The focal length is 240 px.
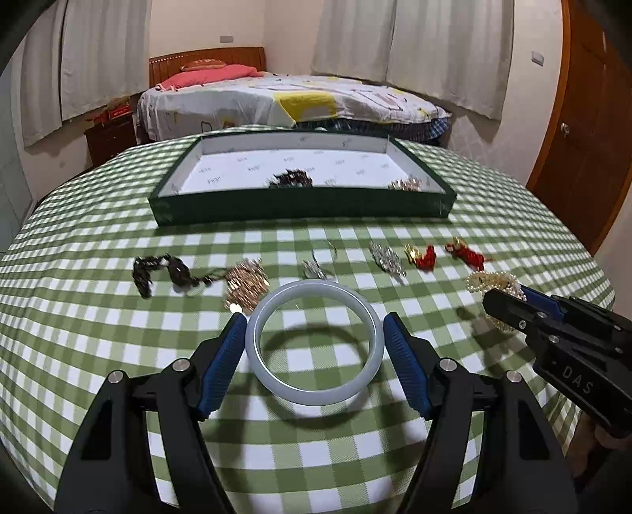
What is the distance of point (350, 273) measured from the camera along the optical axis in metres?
0.188

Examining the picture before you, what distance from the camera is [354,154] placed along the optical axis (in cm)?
37.8

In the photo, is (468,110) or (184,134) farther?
(468,110)

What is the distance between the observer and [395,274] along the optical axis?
190 millimetres

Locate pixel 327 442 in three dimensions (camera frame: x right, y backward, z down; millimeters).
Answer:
(6, -98, 96)

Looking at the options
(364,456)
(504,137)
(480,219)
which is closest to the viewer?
(364,456)

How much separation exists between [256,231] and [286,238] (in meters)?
0.030

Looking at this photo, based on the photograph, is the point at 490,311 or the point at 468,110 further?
the point at 468,110

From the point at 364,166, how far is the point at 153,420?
37.7 centimetres

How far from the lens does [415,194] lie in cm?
23.0

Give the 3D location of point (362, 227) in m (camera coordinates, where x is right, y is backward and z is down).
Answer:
(0.045, -0.232, -0.026)

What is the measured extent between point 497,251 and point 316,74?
7.601 ft

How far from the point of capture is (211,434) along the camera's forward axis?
0.306 feet

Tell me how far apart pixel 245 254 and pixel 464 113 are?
1.792 meters

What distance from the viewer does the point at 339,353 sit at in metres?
0.138

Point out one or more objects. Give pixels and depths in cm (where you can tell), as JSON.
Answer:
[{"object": "bed", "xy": [277, 99], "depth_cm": 51.2}, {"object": "green-and-white checked tabletop", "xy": [356, 455], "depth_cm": 9.3}, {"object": "dark green tray", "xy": [300, 208], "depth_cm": 22.6}, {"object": "pale jade-like bangle", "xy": [314, 390]}]

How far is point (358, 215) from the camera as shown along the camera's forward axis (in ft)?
0.794

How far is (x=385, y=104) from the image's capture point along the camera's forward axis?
3.009ft
